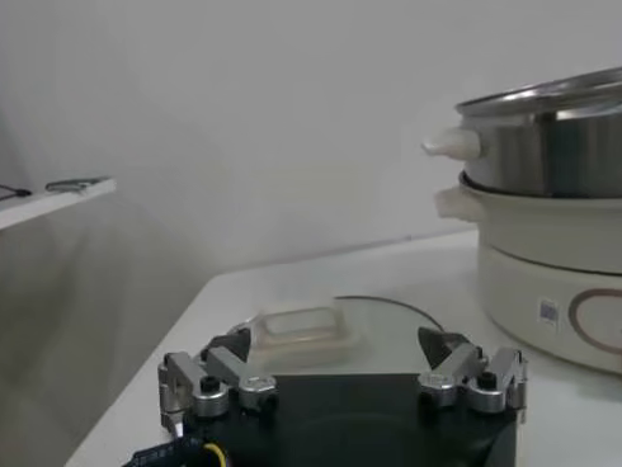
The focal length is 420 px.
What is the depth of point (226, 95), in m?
0.682
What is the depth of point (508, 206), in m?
0.339
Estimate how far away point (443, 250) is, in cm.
65.3
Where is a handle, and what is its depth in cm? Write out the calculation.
Position in the image: (457, 144)
Edge pixels: (423, 144), (480, 144)
Apparent size = 480 − 423 = 57 px
Real size ≈ 4.9 cm
Distance = focal length × real size ÷ apparent size = 420 × 4.9 ÷ 57 = 36.1 cm
